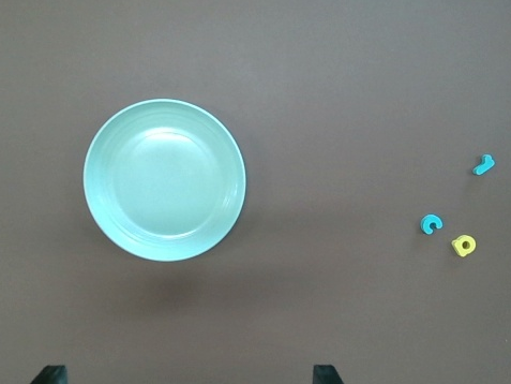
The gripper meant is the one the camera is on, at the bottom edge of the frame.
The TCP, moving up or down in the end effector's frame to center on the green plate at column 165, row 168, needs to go 3.6 inches up.
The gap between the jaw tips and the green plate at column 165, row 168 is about 15.1 inches.
